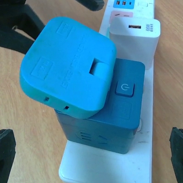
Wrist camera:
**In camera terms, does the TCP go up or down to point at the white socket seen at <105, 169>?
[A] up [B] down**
B

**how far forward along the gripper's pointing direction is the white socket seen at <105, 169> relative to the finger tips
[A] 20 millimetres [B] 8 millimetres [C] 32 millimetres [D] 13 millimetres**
C

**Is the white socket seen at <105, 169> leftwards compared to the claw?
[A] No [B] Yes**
A

